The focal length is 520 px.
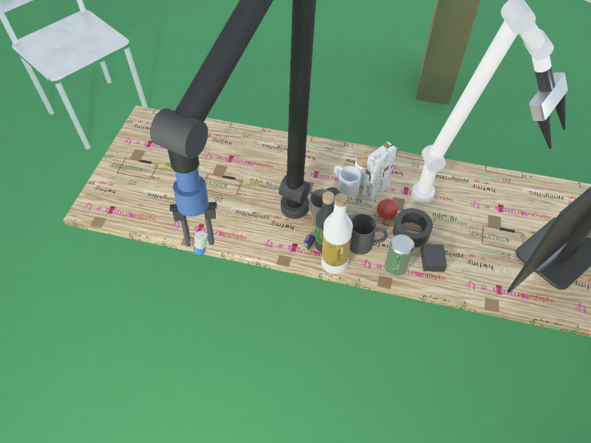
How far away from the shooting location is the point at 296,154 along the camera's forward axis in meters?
1.413

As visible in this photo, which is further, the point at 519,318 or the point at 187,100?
the point at 519,318

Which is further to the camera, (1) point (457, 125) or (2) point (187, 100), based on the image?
(1) point (457, 125)

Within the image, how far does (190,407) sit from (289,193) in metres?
0.972

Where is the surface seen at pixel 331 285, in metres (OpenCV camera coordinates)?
(0.156, 0.279, 2.262)

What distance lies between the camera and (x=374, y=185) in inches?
62.44

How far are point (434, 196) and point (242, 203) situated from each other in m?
0.603

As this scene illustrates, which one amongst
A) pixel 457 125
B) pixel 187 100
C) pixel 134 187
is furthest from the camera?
pixel 134 187

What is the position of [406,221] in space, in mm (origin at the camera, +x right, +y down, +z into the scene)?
(342, 1, 1592)

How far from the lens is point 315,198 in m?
1.550

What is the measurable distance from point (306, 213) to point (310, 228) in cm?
5.7

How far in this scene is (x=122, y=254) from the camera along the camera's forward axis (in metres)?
2.363

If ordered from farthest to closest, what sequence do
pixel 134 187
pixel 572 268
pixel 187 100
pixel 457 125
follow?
pixel 134 187
pixel 572 268
pixel 457 125
pixel 187 100

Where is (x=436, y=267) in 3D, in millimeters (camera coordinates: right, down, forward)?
(402, 131, 1472)

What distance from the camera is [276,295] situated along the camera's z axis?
2.234 m

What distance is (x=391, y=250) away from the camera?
1403 millimetres

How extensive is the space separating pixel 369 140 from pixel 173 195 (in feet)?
4.624

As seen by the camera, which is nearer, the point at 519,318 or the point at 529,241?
the point at 519,318

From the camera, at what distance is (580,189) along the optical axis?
1.668 meters

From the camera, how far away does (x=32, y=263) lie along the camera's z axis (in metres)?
2.336

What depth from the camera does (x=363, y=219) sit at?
1.507 metres

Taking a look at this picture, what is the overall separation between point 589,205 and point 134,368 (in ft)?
5.525

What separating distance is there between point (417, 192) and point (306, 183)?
36.1 centimetres
